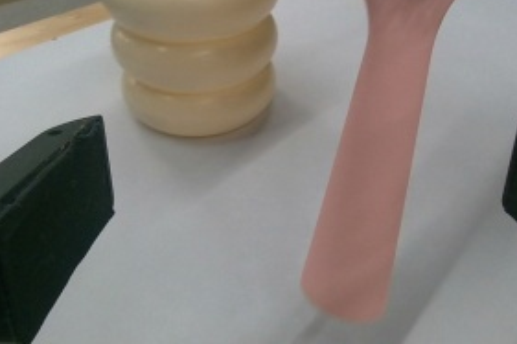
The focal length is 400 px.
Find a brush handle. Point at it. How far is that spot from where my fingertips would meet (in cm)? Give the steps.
Where the fingertips would meet: pixel (300, 130), depth: about 11.2 cm
Brush handle: pixel (346, 273), depth: about 13.7 cm
Ahead = object depth - fingertip depth = 13.7 - 11.2 = 2.5 cm
Right of the fingertips: about 1.8 cm
Down from the fingertips: about 4.9 cm
Total distance = sqrt(ahead^2 + right^2 + down^2) = sqrt(2.5^2 + 1.8^2 + 4.9^2) = 5.8 cm
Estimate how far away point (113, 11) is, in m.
0.215
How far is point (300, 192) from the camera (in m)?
0.222
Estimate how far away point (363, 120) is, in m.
0.132
